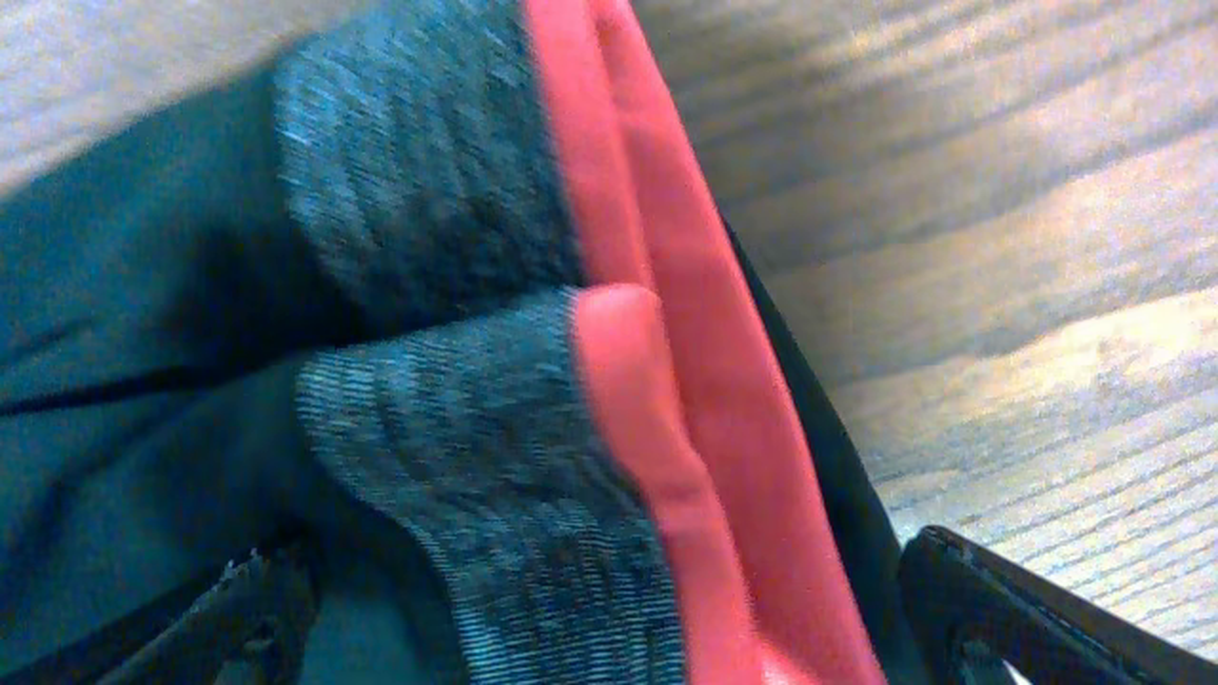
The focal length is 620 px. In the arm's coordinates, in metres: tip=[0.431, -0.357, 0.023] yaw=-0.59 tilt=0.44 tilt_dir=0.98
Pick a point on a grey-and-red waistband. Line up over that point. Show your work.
Grey-and-red waistband: pixel (476, 438)
Going straight down, the gripper lands at: (609, 561)
Gap right in the picture ≈ -0.018 m
Gap up in the picture ≈ 0.022 m
Picture right, in the arm's axes = (cos(yaw), sin(yaw)) = (cos(-0.59), sin(-0.59)) = (0.831, -0.556)
Picture up, in the arm's axes = (-sin(yaw), cos(yaw)) = (0.556, 0.831)
Move = gap right × picture right + gap up × picture up = -0.018 × (0.831, -0.556) + 0.022 × (0.556, 0.831) = (-0.003, 0.028) m
Target = tip + move = (0.431, -0.357) + (-0.003, 0.028) = (0.428, -0.329) m
Length of the move = √((-0.003)² + 0.028²) = 0.028 m
Already lined up (within 0.02 m)? 0.028 ≥ 0.02, so no
